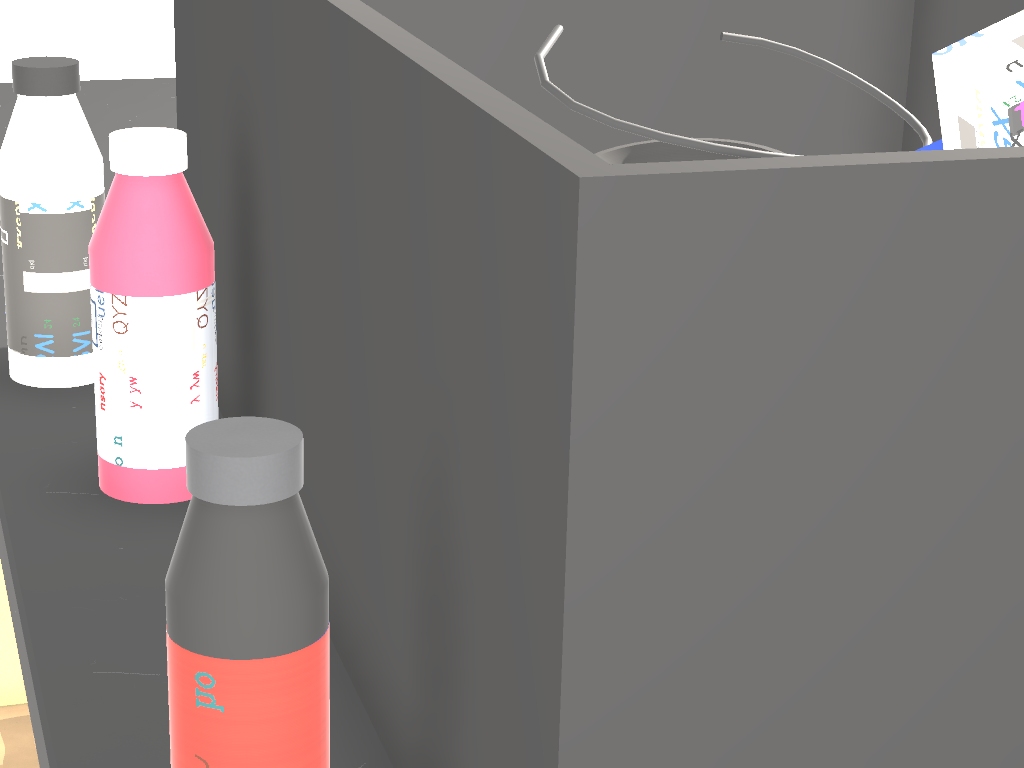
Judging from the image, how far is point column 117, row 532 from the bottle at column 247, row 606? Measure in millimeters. Best guess: 287 mm.
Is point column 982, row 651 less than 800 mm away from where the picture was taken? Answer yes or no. yes
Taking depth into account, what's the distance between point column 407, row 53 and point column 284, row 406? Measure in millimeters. Roughly 242 mm.
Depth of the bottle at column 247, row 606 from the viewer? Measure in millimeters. Somewhere near 510 mm.
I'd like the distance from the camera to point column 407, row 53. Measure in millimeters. Somewhere near 542 mm.
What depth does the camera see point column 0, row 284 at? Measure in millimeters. 1099 mm from the camera.
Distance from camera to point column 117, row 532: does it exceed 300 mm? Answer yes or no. yes
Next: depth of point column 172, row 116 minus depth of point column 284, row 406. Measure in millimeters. Looks like 779 mm.
